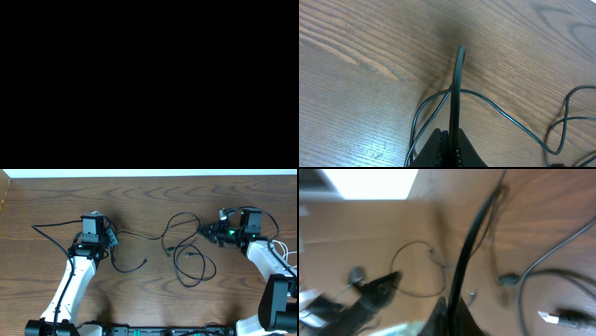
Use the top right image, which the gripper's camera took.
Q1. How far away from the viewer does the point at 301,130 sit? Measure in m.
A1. 0.190 meters

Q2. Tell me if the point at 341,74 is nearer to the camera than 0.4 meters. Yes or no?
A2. yes

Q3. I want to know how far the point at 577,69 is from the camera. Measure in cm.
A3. 31.9 centimeters

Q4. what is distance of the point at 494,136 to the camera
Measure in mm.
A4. 251 millimeters

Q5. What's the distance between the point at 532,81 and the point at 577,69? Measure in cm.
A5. 12.4 centimeters

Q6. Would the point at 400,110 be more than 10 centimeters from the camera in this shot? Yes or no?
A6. yes

